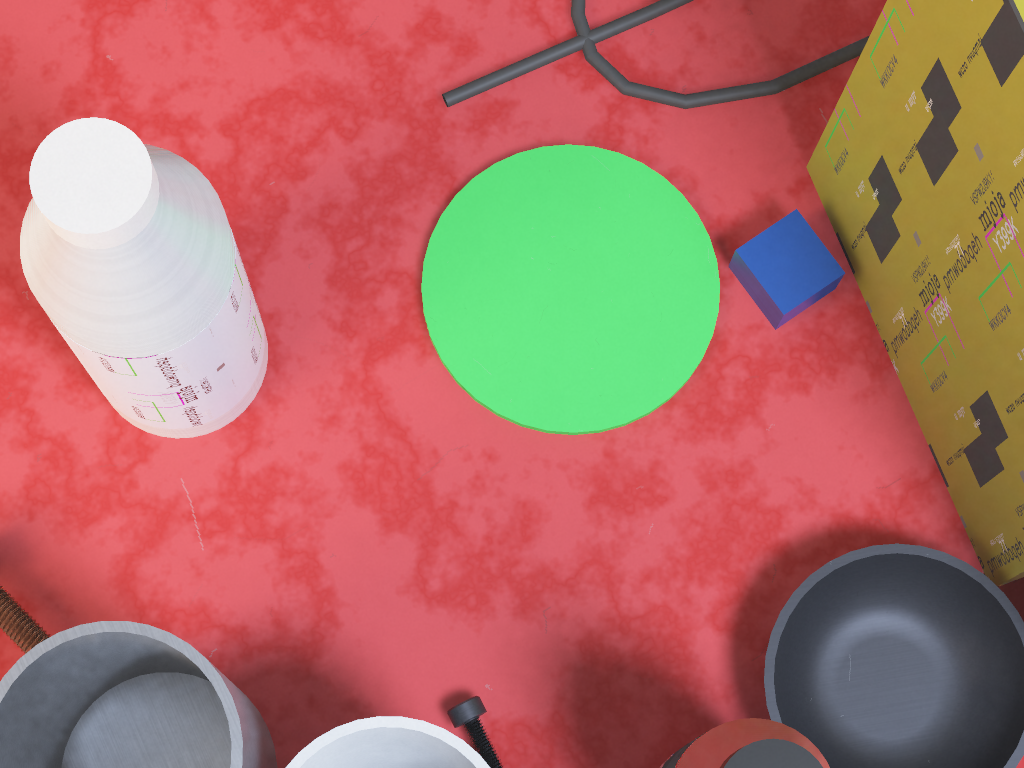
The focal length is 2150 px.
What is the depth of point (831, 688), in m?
0.680
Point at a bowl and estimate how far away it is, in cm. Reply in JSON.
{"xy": [900, 663], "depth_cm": 68.3}
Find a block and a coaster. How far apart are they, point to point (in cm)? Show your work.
Block: at (786, 269), depth ≈ 69.6 cm
Coaster: at (570, 289), depth ≈ 70.8 cm
Offset in the image plane ≈ 7.0 cm
Depth offset = 70.8 - 69.6 = 1.2 cm
Straight-line distance = sqrt(offset in the image plane^2 + depth offset^2) = sqrt(7.0^2 + 1.2^2) = 7.1 cm
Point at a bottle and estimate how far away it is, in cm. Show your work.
Pixel: (142, 278)
Edge pixels: (60, 332), (226, 218)
Apparent span = sqrt((226 - 60)^2 + (332 - 218)^2) = 201 px
Physical span ≈ 5.4 cm
Distance = focal length * physical span / apparent span = 2150 * 5.4 / 201 = 57.8 cm
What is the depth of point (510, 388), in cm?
70.0
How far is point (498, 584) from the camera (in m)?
0.689
